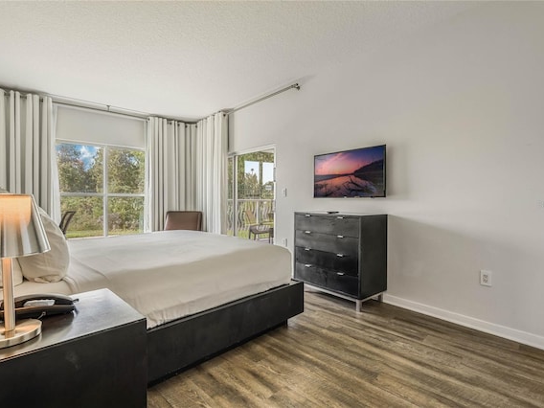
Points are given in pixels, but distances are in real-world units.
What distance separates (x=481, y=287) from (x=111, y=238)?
3687 mm

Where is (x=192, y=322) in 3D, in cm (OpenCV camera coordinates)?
(-51, 75, 178)

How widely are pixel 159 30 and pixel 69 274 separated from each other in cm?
224

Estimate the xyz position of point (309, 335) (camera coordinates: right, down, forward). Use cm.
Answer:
(31, 109, 235)

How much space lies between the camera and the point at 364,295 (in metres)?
2.86

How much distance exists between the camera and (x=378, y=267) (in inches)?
119

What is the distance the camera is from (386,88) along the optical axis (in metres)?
3.09

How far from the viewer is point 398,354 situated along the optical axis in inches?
81.5

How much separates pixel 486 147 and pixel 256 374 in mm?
2576

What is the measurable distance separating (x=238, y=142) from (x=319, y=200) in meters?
2.03

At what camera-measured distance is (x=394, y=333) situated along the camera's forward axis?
7.88 ft

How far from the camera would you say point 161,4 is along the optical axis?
7.46ft

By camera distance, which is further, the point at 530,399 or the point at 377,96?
the point at 377,96

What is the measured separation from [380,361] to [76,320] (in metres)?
1.87

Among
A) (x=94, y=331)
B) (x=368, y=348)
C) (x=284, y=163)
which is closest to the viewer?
(x=94, y=331)

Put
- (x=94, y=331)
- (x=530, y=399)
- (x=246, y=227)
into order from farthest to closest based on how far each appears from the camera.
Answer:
(x=246, y=227) > (x=530, y=399) > (x=94, y=331)

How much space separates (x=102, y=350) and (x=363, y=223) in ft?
7.78

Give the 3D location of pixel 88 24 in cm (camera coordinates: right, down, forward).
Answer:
(-164, -161, 250)

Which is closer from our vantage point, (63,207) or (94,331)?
(94,331)

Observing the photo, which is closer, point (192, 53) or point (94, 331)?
point (94, 331)

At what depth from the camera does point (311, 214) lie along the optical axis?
3274 millimetres

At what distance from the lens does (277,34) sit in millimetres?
2735

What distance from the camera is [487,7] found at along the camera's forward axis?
7.99ft
